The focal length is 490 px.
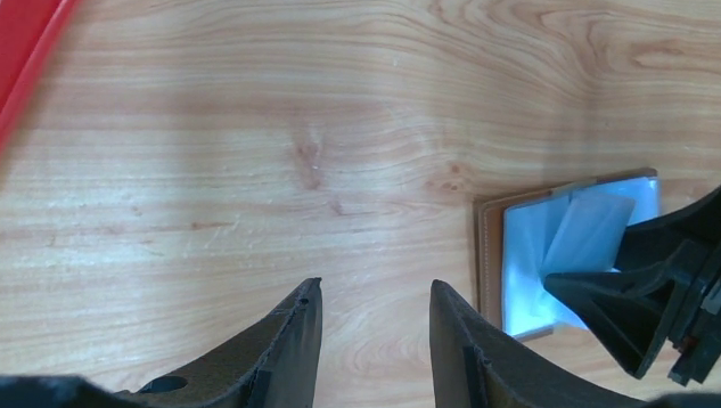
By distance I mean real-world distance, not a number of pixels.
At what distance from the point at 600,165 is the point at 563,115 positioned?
0.049 metres

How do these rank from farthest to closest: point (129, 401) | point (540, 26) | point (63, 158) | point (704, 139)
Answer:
point (704, 139) → point (540, 26) → point (63, 158) → point (129, 401)

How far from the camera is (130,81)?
0.238 meters

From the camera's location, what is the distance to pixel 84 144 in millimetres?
235

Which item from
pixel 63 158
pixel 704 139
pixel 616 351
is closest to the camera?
pixel 63 158

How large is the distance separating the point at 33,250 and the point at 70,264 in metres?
0.016

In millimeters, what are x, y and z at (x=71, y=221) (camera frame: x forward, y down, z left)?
(237, 9, 137)

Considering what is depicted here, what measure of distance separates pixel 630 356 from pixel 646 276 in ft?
0.181

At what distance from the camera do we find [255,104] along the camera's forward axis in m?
0.258

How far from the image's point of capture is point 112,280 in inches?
9.68

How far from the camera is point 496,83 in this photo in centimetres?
30.3

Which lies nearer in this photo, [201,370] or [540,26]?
[201,370]

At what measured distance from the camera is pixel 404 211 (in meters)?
0.295

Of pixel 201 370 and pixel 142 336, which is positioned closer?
pixel 201 370

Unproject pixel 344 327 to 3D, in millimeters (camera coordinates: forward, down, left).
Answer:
(291, 74, 9)

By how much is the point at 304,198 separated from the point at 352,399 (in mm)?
129

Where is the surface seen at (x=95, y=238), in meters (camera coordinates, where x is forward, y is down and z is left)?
(0.241, 0.017, 0.128)

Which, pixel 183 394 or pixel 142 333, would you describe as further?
pixel 142 333

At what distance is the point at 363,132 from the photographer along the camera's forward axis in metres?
0.280

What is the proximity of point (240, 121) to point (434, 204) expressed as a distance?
123 millimetres

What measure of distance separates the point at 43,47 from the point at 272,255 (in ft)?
0.453

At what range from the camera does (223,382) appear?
0.074m

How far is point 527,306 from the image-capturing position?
319 millimetres
